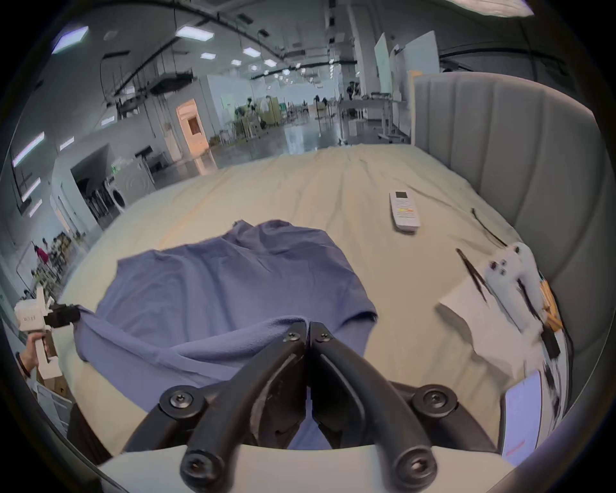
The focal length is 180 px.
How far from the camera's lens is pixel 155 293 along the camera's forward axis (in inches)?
10.99

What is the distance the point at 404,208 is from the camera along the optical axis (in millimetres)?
338

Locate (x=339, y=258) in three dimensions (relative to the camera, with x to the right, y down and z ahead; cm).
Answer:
(4.7, 1.7, 26.9)

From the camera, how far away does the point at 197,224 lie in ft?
1.467

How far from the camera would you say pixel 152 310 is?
24.8cm

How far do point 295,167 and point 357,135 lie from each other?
10.497 feet

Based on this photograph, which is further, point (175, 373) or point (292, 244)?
point (292, 244)

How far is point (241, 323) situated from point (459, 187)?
0.588 meters

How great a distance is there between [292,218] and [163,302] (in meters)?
0.314

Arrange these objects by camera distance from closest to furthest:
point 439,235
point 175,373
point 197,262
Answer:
point 175,373
point 439,235
point 197,262

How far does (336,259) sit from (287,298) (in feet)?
0.294

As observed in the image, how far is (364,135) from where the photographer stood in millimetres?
2949

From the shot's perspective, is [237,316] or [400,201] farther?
[400,201]

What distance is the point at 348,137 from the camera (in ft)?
9.503

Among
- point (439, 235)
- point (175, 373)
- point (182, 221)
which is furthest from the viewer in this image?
point (182, 221)

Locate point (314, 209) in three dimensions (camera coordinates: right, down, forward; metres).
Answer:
(0.014, -0.082, 0.395)

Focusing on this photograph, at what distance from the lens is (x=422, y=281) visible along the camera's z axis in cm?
22.5

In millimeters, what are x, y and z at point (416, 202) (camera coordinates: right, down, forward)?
(245, -101, 358)

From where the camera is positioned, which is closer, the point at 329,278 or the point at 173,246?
the point at 329,278

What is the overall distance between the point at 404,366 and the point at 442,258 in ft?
0.599

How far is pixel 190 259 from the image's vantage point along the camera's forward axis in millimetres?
333

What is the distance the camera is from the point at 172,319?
0.234 metres

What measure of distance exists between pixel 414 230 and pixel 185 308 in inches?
16.65
